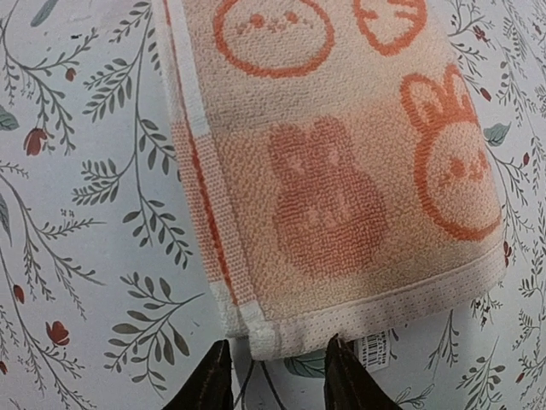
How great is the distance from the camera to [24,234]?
0.090 m

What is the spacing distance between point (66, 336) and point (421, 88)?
0.173m

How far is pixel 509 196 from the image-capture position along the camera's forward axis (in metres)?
0.129

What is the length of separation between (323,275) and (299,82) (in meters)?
0.070

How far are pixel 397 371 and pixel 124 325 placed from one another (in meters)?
0.122

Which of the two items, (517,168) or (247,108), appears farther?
(517,168)

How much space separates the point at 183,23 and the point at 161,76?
2.4 centimetres

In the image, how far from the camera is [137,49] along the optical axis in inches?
3.95

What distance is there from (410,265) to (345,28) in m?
0.096

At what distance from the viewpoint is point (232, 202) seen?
97 mm

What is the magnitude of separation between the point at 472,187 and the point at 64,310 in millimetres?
166

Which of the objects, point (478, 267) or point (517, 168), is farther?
point (517, 168)

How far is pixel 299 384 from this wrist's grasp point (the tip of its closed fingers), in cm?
2.8

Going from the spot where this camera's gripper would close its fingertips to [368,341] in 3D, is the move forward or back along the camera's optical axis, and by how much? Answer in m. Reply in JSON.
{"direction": "forward", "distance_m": 0.018}

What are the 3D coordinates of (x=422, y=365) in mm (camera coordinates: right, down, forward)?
(73, 80, 116)

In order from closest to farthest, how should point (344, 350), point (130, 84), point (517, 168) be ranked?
point (344, 350) → point (130, 84) → point (517, 168)

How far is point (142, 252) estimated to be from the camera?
3.87 inches

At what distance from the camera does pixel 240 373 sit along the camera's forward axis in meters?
0.102

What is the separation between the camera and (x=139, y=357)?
9.6cm

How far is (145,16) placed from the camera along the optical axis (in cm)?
10.1

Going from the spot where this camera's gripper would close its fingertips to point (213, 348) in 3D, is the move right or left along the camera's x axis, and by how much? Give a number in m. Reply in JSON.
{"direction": "left", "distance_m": 0.021}

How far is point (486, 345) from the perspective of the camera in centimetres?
12.3

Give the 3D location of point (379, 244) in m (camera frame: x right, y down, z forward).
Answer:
(0.037, 0.015, 0.097)

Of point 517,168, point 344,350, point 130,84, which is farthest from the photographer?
point 517,168

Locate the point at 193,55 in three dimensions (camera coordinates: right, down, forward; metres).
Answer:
(-0.031, -0.055, 0.097)

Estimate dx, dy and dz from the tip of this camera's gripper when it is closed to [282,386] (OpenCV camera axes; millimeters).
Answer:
(2, 24, 11)
